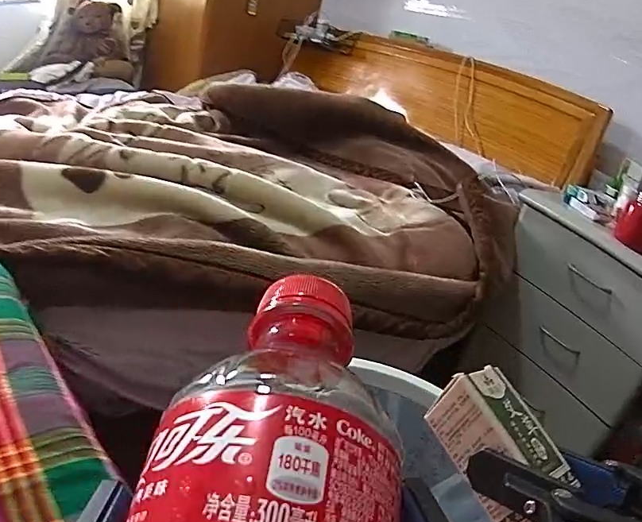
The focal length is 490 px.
By what amount is the surface at (13, 75) deeper than the surface at (16, 200)? Answer in millimetres. Answer in a sentence.
Along the depth axis, the surface at (13, 75) lies beyond the surface at (16, 200) by 1229 mm.
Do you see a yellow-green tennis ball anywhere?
no
Find the depth of the surface at (543, 68). Answer in millimetres. Answer in a sentence.
The camera sees the surface at (543, 68) at a depth of 1317 mm.
Tell me how far into the scene the brown blanket at (125, 195) sits, measured from the camera. Answer in millimetres. Answer in a sentence.
Measured from the camera, the brown blanket at (125, 195) is 665 mm away.
